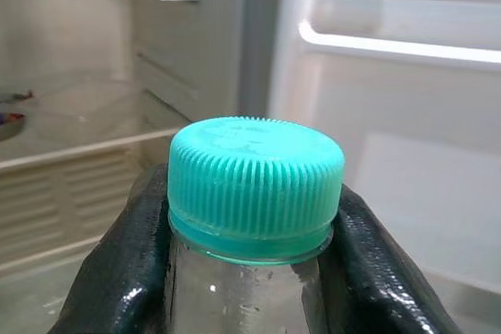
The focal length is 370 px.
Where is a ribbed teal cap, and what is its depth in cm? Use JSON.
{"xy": [255, 183], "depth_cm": 5.9}
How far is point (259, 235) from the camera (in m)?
0.060
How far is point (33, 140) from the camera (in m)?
0.495
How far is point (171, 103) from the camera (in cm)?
62.5
